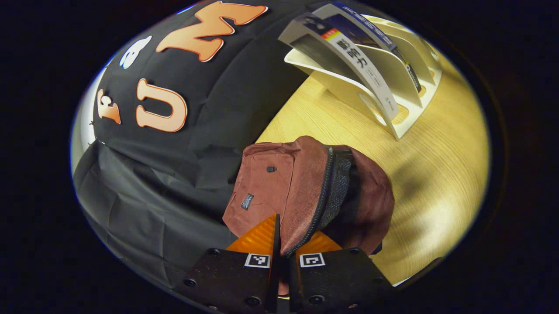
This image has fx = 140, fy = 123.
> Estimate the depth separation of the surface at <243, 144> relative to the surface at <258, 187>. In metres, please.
0.386 m
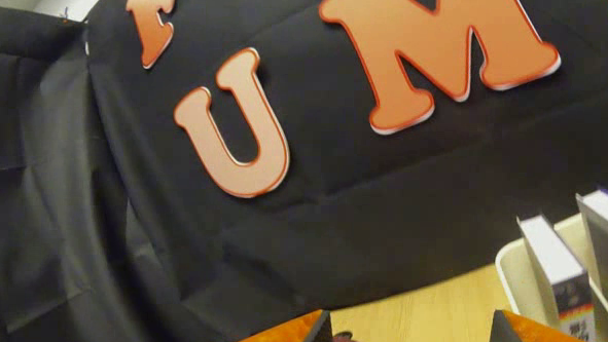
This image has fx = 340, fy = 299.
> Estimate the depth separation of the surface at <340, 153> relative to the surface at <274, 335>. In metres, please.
0.454 m
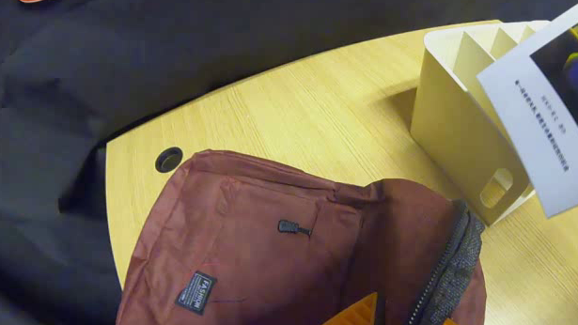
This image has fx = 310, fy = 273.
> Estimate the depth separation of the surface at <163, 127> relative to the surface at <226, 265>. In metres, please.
0.233 m
